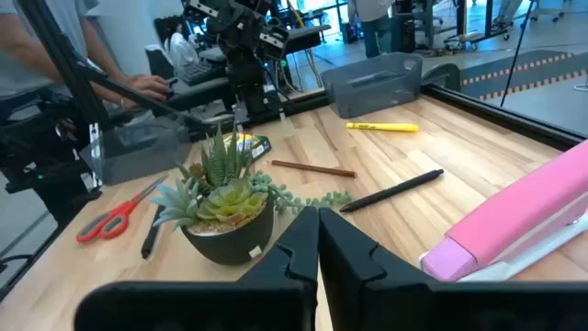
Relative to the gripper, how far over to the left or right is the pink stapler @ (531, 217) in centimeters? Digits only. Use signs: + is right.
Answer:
+16.2
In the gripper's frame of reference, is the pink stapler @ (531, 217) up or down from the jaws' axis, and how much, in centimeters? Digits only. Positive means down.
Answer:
+5.3
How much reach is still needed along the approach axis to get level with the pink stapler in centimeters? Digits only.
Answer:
9.1
